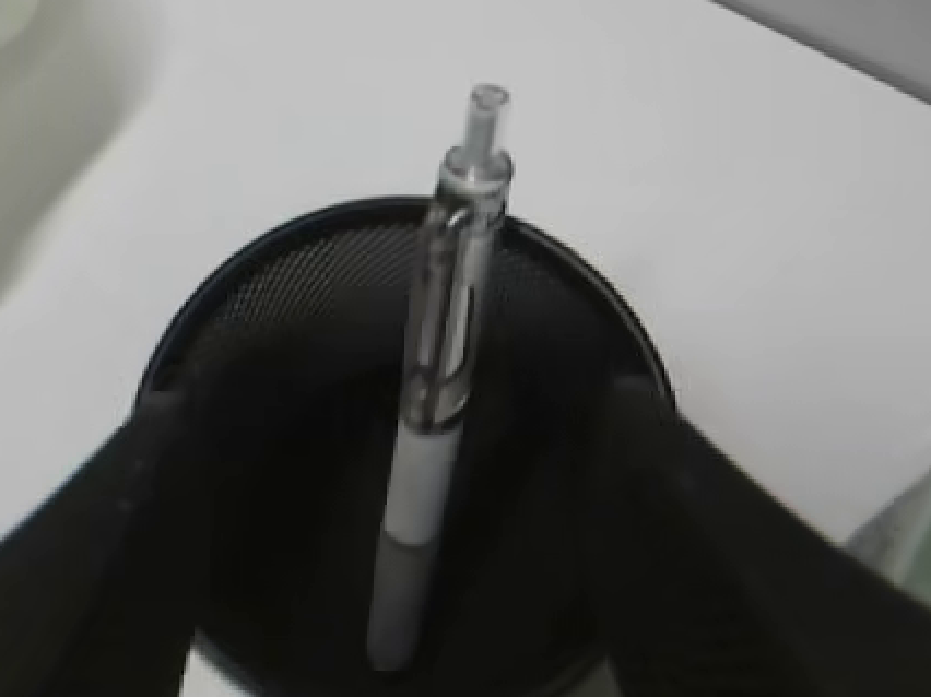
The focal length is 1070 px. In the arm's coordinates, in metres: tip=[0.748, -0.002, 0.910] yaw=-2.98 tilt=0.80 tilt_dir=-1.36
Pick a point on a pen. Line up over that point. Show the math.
Pen: at (440, 398)
Going straight down, the gripper lands at: (411, 523)
Offset right in the picture ≈ 0.006 m
Offset up in the picture ≈ 0.015 m
Picture right, in the arm's axes = (cos(yaw), sin(yaw)) = (cos(-2.98), sin(-2.98)) = (-0.987, -0.161)
Picture up, in the arm's axes = (-sin(yaw), cos(yaw)) = (0.161, -0.987)
Move = offset right × picture right + offset up × picture up = 0.006 × (-0.987, -0.161) + 0.015 × (0.161, -0.987) = (-0.004, -0.016) m
New position = tip + move = (0.748, -0.002) + (-0.004, -0.016) = (0.744, -0.018) m
Distance to move = √((-0.004)² + (-0.016)²) = 0.016 m
Lined up to begin with (within 0.02 m)? 0.016 < 0.02, so yes
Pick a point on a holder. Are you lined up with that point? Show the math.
Holder: at (197, 350)
Going straight down, the gripper lands at: (411, 523)
Offset right in the picture ≈ -0.035 m
Offset up in the picture ≈ 0.029 m
Picture right, in the arm's axes = (cos(yaw), sin(yaw)) = (cos(-2.98), sin(-2.98)) = (-0.987, -0.161)
Picture up, in the arm's axes = (-sin(yaw), cos(yaw)) = (0.161, -0.987)
Move = offset right × picture right + offset up × picture up = -0.035 × (-0.987, -0.161) + 0.029 × (0.161, -0.987) = (0.039, -0.023) m
New position = tip + move = (0.748, -0.002) + (0.039, -0.023) = (0.787, -0.025) m
Distance to move = √(0.039² + (-0.023)²) = 0.045 m
Lined up (within 0.02 m)? 0.045 ≥ 0.02, so no
